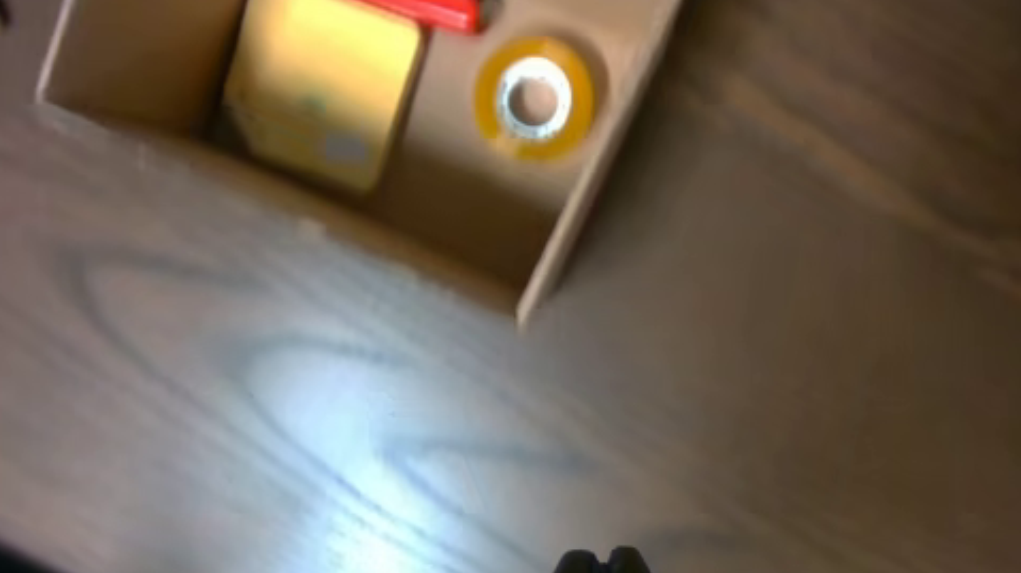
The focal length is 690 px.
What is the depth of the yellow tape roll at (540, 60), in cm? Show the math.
Actual size ≈ 5.4 cm
Edges: (533, 37), (533, 158)
Size in pixels = 158 − 37 = 121 px
Depth = focal length × actual size / size in pixels = 690 × 5.4 / 121 = 30.8 cm
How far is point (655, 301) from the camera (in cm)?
34.8
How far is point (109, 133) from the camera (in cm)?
24.7
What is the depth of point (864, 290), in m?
0.34
